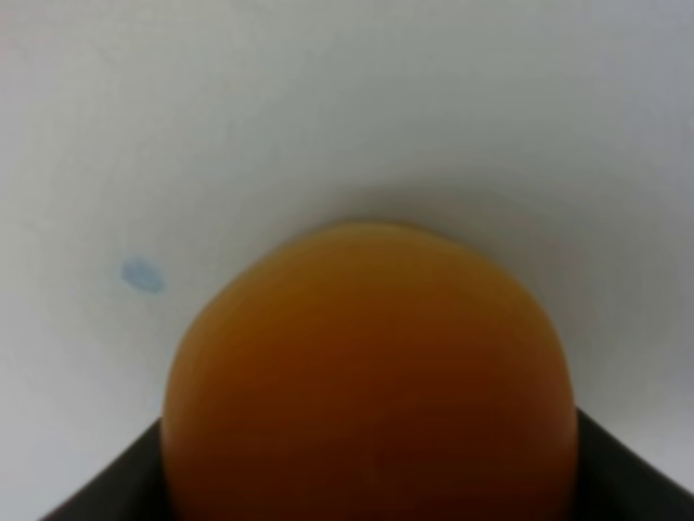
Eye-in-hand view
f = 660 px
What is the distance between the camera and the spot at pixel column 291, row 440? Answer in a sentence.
Measured from the camera, the spot at pixel column 291, row 440 is 7.9 cm away.

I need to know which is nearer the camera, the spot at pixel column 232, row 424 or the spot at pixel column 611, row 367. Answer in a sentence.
Between the spot at pixel column 232, row 424 and the spot at pixel column 611, row 367, the one more in the foreground is the spot at pixel column 232, row 424.

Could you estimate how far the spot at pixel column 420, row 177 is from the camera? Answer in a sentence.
The z-distance from the camera to the spot at pixel column 420, row 177 is 11.9 cm.

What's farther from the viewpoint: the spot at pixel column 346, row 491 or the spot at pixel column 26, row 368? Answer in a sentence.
Of the pair the spot at pixel column 346, row 491 and the spot at pixel column 26, row 368, the one farther out is the spot at pixel column 26, row 368.

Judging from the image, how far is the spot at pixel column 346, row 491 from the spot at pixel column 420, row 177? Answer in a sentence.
distance from the spot at pixel column 346, row 491 to the spot at pixel column 420, row 177 is roughly 6.1 cm

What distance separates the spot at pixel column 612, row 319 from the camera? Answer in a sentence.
The spot at pixel column 612, row 319 appears at a camera distance of 12.9 cm.

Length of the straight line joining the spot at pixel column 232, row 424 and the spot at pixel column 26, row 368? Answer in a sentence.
Measured in 3D, the distance from the spot at pixel column 232, row 424 to the spot at pixel column 26, row 368 is 7.7 cm.

